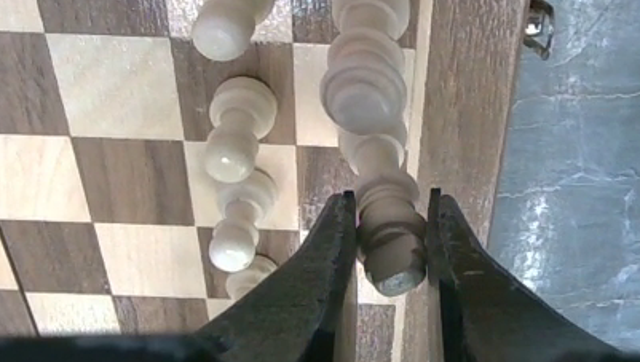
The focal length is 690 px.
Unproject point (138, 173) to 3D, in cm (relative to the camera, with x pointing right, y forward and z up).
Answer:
(-4.9, 19.8, 0.3)

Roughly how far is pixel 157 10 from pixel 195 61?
0.61 inches

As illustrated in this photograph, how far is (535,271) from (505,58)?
10.6cm

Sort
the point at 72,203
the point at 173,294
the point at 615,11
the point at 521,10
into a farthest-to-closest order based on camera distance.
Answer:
the point at 173,294 > the point at 72,203 > the point at 615,11 > the point at 521,10

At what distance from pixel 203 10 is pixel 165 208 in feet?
0.264

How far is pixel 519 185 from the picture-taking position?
0.220 metres

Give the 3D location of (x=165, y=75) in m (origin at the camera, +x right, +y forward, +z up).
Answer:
(-0.038, 0.177, 0.027)

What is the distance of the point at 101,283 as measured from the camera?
0.746 ft

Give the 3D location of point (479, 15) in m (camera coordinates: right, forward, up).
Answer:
(0.038, 0.158, 0.039)

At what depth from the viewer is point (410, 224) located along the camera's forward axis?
0.135 m

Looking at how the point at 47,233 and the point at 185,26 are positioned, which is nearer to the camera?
the point at 185,26

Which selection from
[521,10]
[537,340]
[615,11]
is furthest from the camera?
[615,11]

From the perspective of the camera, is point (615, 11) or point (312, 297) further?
point (615, 11)

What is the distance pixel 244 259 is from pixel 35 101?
2.67 inches

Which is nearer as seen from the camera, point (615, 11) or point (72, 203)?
point (615, 11)

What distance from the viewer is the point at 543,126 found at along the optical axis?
8.05 inches

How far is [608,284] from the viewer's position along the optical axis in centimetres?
24.4

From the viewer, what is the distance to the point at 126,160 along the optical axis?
0.195m

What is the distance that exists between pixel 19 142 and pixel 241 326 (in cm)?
13.6

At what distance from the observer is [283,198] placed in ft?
0.653

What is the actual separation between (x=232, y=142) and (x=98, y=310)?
0.104 meters

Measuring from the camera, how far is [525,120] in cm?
20.4

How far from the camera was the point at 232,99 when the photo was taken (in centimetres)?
17.1
